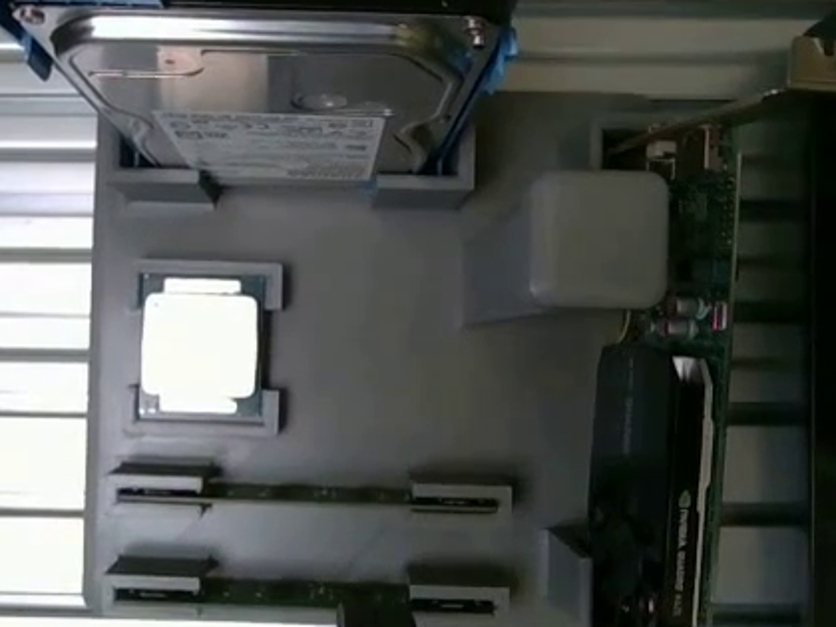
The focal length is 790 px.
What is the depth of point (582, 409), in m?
0.298
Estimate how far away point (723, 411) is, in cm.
22.4
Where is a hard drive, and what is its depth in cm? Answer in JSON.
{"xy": [249, 52], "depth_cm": 16.4}
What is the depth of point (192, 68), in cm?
17.4
